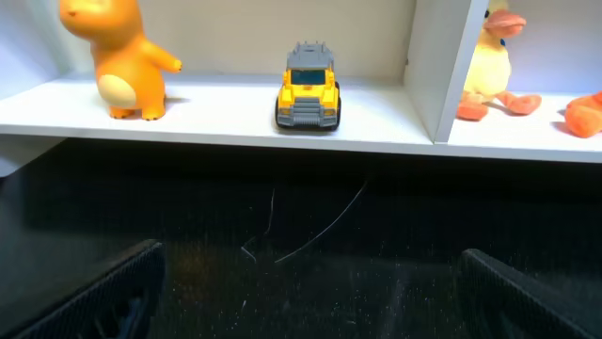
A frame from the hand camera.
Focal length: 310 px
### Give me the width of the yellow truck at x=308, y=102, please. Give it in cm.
Roughly 5.2 cm.

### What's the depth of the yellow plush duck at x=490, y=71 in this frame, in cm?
About 31.7 cm.

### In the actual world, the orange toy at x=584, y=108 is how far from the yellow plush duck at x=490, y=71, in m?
~0.086 m

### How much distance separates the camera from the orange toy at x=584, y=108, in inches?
Estimated at 10.9 in.

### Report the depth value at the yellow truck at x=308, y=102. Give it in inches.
Estimated at 10.8 in.

